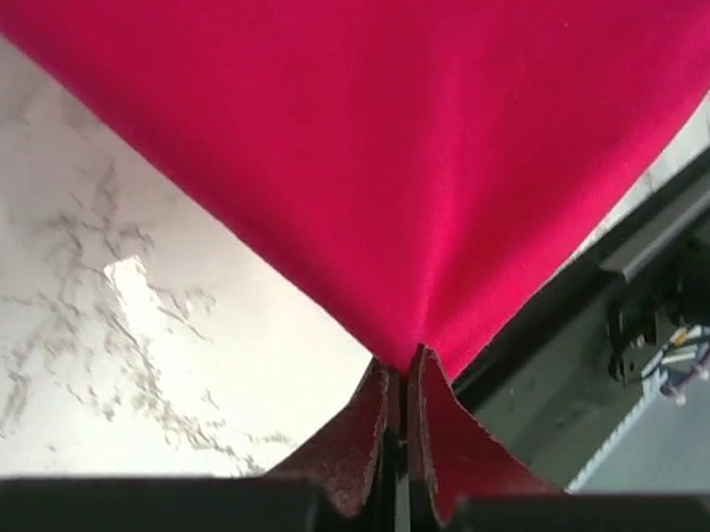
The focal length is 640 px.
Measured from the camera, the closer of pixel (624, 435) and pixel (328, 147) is pixel (328, 147).
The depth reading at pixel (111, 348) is 8.3 inches.
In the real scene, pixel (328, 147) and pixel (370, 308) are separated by 1.8 inches, point to point.
